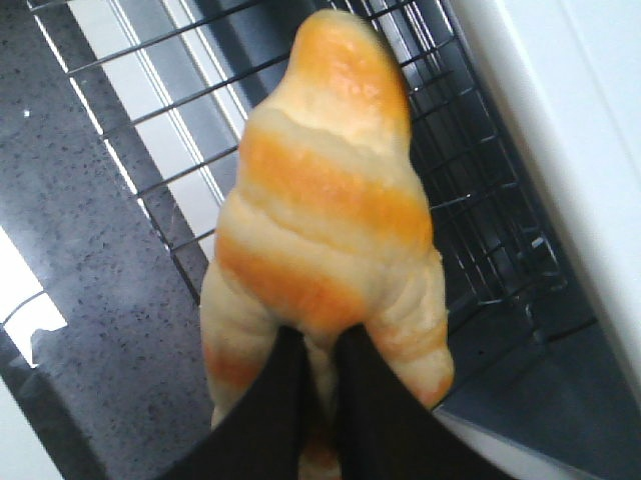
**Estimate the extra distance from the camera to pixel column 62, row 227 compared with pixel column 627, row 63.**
134mm.

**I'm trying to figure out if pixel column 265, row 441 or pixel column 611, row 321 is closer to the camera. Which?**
Pixel column 265, row 441.

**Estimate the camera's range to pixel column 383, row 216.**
115mm.

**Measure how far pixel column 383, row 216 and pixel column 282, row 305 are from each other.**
31mm.

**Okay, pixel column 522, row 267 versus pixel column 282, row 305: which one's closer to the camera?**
Pixel column 282, row 305.

